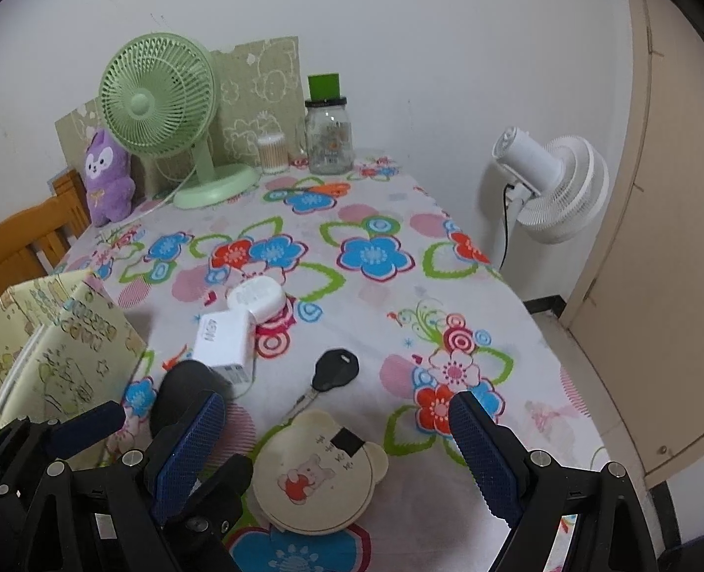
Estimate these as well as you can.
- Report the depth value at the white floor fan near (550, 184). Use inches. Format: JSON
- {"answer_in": 21.5}
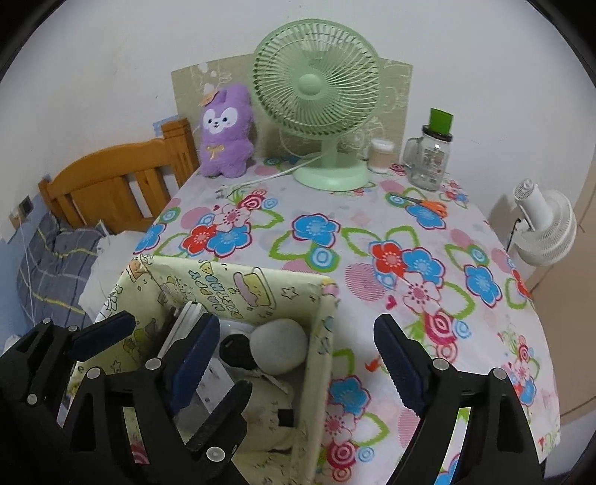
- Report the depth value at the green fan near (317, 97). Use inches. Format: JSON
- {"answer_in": 11.1}
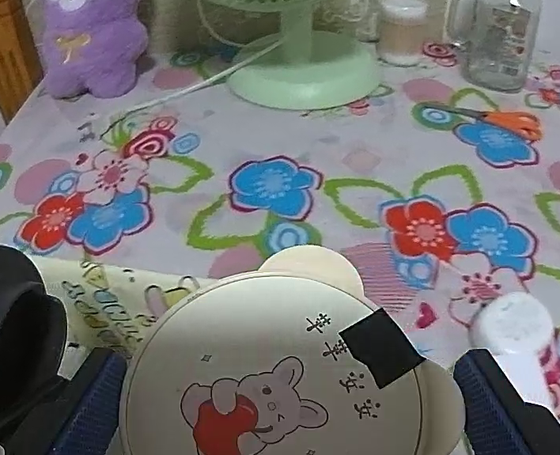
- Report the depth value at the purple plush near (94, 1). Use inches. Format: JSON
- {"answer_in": 18.5}
